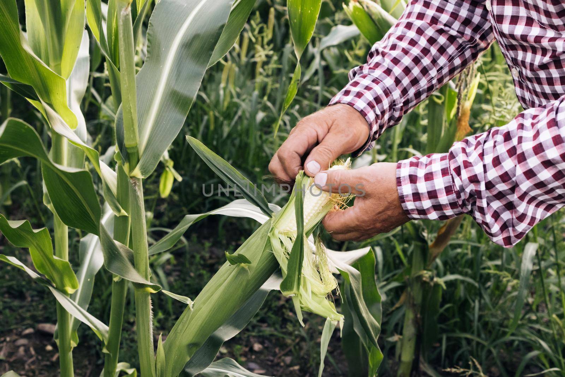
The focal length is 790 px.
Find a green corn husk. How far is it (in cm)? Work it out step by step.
Pixel: (313, 252)
Edges: (303, 324), (304, 180)
Apparent size = sqrt((304 - 303)^2 + (324 - 180)^2) = 144 px
Real size: about 17.1 cm
Depth = focal length * real size / apparent size = 790 * 17.1 / 144 = 93.8 cm
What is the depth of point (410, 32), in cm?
111.8
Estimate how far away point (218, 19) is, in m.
0.935
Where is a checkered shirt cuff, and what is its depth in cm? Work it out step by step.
Pixel: (427, 187)
Edges: (409, 158), (446, 218)
Apparent size = sqrt((446 - 409)^2 + (218 - 158)^2) = 70 px
Real size: about 8.5 cm
Depth = focal length * real size / apparent size = 790 * 8.5 / 70 = 95.9 cm
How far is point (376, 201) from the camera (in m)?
0.955
